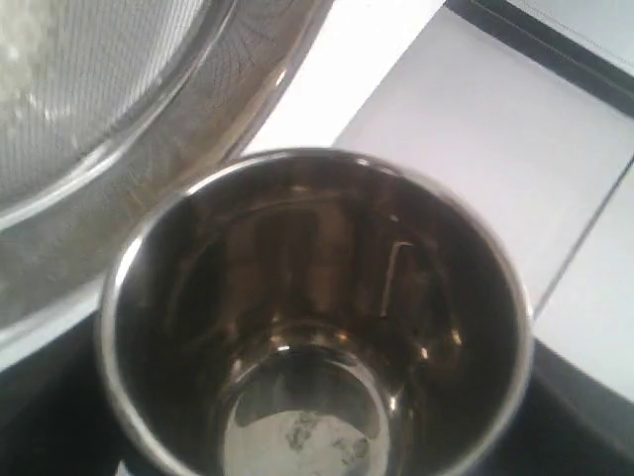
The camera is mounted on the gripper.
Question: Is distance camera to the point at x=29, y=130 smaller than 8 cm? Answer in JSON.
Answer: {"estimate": false}

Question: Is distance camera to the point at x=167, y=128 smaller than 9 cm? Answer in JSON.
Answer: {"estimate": false}

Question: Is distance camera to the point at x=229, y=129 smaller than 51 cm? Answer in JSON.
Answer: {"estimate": true}

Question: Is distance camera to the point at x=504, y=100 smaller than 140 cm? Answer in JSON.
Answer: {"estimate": true}

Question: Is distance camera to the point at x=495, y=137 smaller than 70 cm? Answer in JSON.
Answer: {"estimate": false}

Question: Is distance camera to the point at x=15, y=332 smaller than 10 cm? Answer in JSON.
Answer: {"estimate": false}

